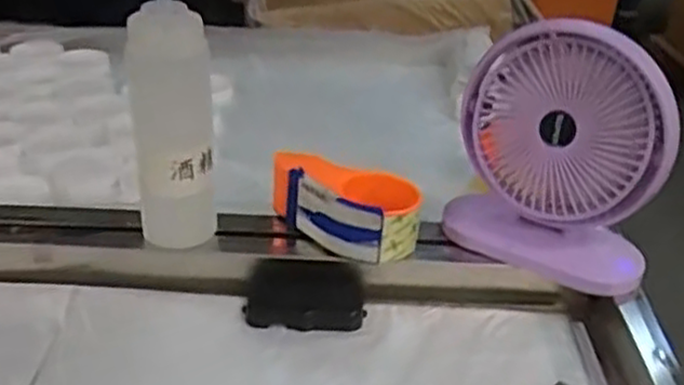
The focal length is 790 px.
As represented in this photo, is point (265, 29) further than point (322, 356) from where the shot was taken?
Yes

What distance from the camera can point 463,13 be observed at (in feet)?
4.670

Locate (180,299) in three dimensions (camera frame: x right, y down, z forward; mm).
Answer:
(-151, 100, 744)

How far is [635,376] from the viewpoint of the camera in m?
0.680

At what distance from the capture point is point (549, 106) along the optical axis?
2.333 ft

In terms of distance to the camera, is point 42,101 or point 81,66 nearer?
point 42,101

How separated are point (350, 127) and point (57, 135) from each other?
406 mm

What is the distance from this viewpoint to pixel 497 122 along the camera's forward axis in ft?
2.483

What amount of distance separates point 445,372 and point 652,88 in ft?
0.989

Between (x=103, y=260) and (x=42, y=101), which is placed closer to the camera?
(x=103, y=260)

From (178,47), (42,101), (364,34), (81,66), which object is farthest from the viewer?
(364,34)

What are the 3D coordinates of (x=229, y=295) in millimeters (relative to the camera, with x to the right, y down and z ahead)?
(-107, 98, 754)

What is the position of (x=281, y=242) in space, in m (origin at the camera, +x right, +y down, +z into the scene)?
(-0.061, 0.051, 0.796)

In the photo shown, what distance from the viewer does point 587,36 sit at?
2.277ft

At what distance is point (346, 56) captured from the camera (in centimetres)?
128.9

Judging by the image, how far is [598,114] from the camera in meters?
0.699

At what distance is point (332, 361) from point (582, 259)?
0.259 m

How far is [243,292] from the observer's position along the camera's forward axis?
0.778 metres

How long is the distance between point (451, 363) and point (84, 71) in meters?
0.791

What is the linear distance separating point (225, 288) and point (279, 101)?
0.449 metres

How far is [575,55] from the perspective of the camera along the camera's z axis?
69.6 centimetres

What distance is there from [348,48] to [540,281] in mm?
662

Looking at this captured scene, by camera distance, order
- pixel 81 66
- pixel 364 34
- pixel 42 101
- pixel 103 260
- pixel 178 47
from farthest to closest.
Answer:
pixel 364 34 → pixel 81 66 → pixel 42 101 → pixel 103 260 → pixel 178 47
